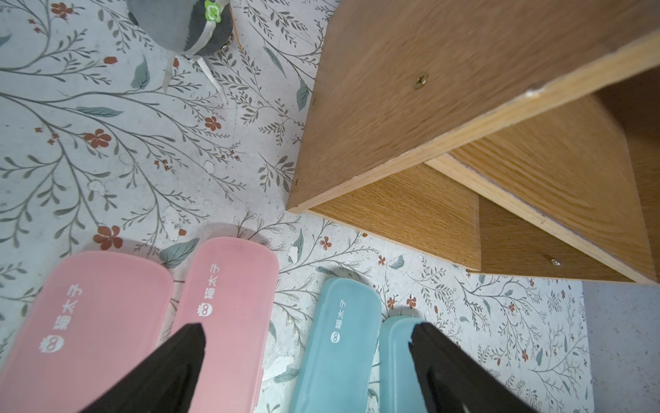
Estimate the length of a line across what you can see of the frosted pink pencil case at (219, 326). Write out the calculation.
Physical size ≈ 7.2 cm
Edges: (174, 319), (267, 334)
Apparent size = √((267 - 174)² + (334 - 319)²) = 94 px
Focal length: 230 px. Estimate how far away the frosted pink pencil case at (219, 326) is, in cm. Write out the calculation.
Distance from the camera = focal length · physical size / apparent size = 230 · 7.2 / 94 = 17.6 cm
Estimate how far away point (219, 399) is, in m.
0.175
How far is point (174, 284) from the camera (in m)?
0.192
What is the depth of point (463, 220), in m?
0.341
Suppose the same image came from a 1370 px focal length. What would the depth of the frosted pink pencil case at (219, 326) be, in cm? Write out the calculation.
Distance from the camera = focal length · physical size / apparent size = 1370 · 7.2 / 94 = 104.9 cm
